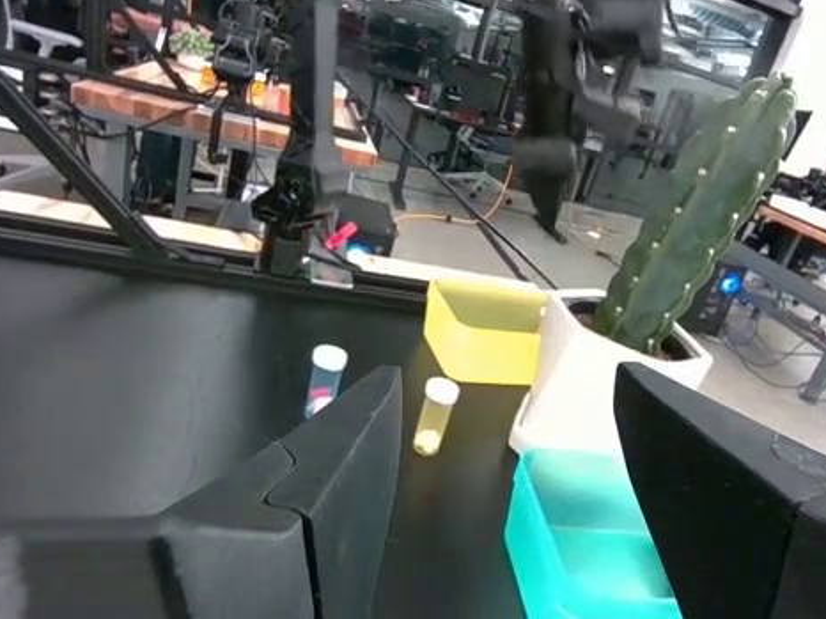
For the tool tip to get to the teal bin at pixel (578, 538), move it 7.3 cm to the right, 26.4 cm down and 24.3 cm forward.
The white cap at pixel (444, 389) sits 35.5 cm from the gripper's fingertips.
